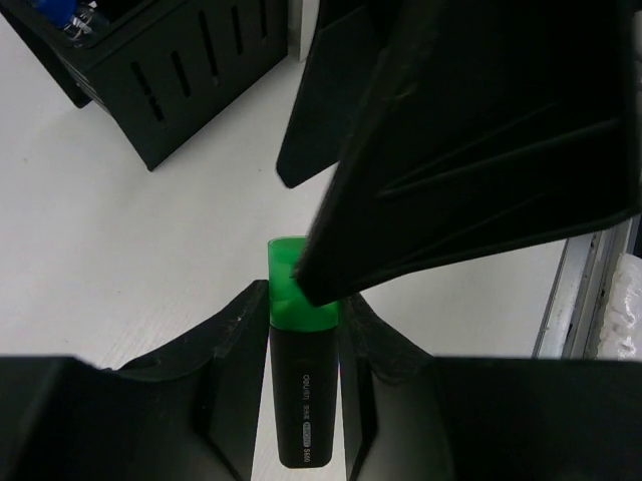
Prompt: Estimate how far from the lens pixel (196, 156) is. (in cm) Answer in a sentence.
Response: Looking through the camera, pixel (196, 156) is about 36.5 cm away.

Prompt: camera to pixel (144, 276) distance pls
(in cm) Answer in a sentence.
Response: Measured from the camera, pixel (144, 276) is 32.7 cm away.

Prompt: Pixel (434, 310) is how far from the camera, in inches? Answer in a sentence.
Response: The camera sees pixel (434, 310) at a depth of 13.3 in.

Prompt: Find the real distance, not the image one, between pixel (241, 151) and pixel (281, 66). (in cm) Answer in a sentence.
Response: The vector from pixel (241, 151) to pixel (281, 66) has a length of 10.8 cm.

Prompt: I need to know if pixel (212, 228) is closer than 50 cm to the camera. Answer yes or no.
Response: Yes

